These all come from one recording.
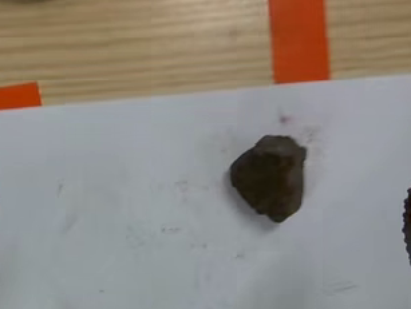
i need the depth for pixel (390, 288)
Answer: Relative to the camera, pixel (390, 288) sits at a depth of 19 cm.
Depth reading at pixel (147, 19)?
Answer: Pixel (147, 19) is at a depth of 19 cm.
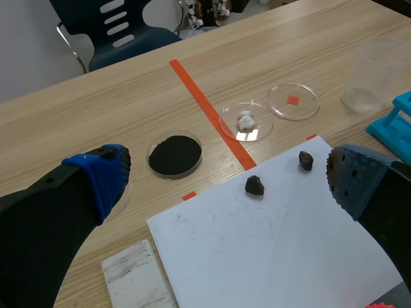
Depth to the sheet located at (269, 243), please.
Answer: The camera is separated from the sheet located at (269, 243) by 31 cm.
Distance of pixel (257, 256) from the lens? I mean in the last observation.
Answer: Measured from the camera, pixel (257, 256) is 31 cm away.
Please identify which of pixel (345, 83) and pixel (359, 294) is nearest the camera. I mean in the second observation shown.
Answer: From the camera's viewpoint, the closer of pixel (345, 83) and pixel (359, 294) is pixel (359, 294).
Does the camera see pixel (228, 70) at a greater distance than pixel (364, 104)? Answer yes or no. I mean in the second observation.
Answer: yes
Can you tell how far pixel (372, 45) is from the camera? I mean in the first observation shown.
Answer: Pixel (372, 45) is at a depth of 19 cm.
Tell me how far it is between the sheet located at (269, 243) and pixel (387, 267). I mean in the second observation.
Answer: Pixel (387, 267) lies at a distance from the sheet located at (269, 243) of about 13 cm.
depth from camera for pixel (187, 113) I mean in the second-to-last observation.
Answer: The camera depth at pixel (187, 113) is 19 cm.
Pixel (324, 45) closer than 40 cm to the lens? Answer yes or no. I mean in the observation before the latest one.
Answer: yes
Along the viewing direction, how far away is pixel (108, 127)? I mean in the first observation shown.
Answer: The estimated depth of pixel (108, 127) from the camera is 18 cm.
